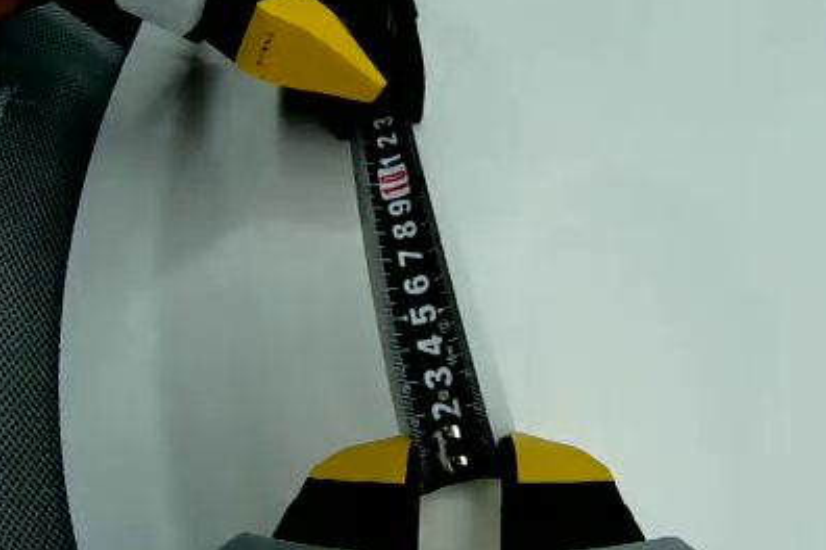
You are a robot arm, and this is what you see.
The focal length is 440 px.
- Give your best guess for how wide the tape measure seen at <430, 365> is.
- ~2.2 cm
